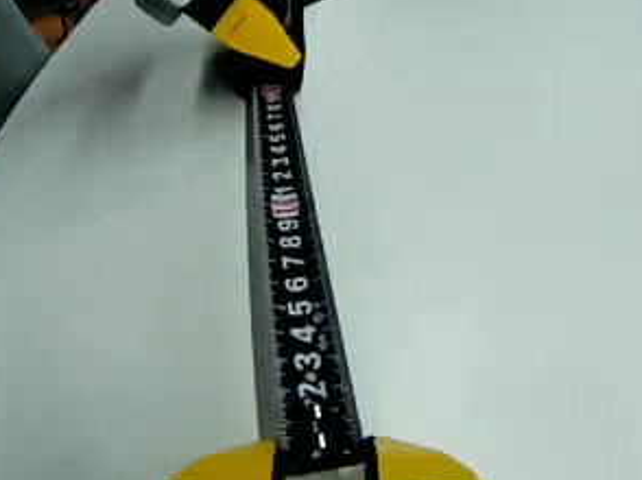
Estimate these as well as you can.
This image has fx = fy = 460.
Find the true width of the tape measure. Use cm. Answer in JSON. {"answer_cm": 2.6}
